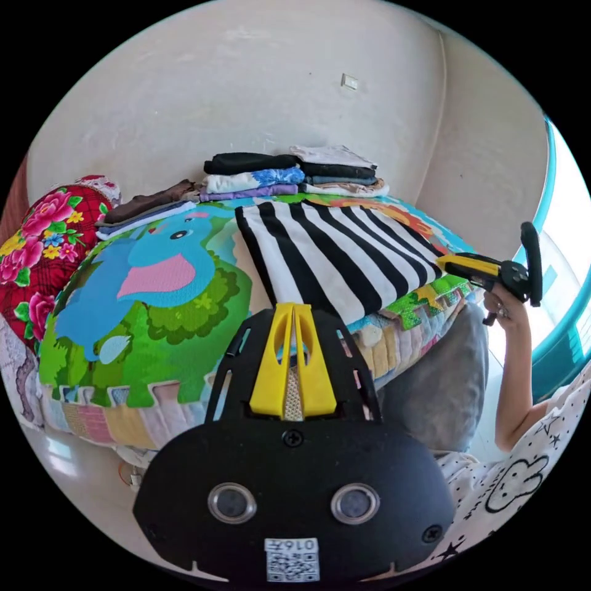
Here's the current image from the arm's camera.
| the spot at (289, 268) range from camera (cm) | 28.6 |
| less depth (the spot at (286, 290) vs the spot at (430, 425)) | spot at (286, 290) |
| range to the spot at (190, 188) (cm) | 57.5 |
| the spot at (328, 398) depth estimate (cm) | 6.3 |
